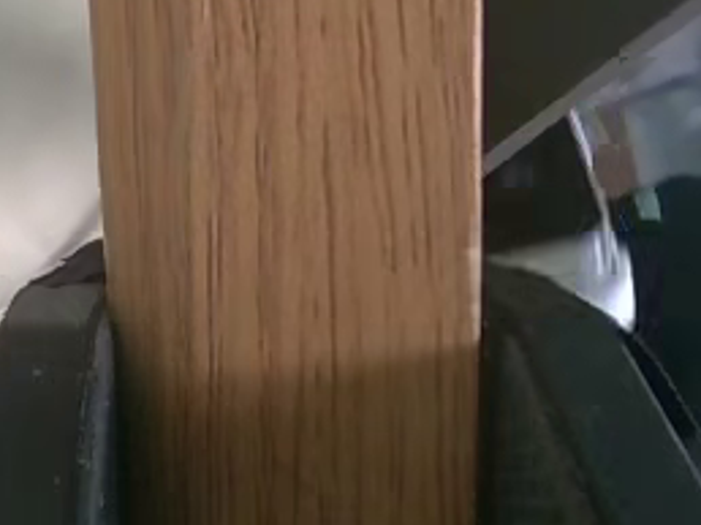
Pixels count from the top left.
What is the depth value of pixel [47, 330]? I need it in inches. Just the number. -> 3.1
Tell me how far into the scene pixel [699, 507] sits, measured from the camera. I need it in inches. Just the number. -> 2.6
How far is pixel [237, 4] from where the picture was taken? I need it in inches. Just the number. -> 2.9
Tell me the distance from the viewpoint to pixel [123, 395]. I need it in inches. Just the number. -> 3.2
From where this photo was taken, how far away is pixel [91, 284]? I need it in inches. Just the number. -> 3.5
